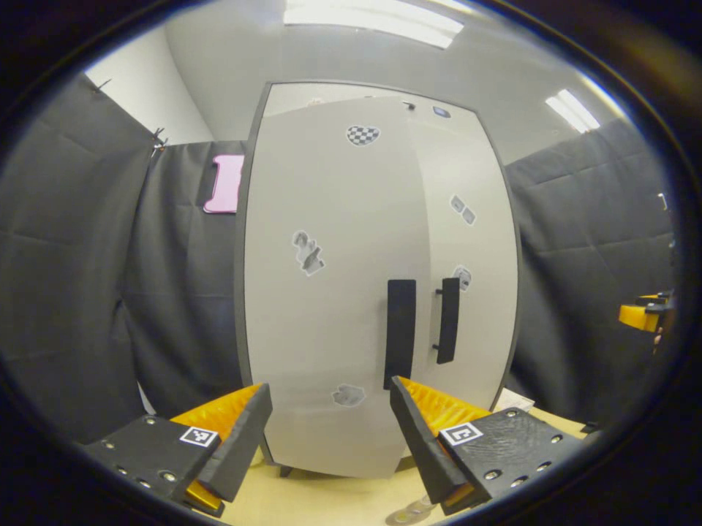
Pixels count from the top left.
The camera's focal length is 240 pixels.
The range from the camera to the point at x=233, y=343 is 0.702 m.
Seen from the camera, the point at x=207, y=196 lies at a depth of 0.796 m.
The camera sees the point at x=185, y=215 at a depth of 0.741 m.
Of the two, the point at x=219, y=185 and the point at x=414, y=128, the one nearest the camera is the point at x=414, y=128.
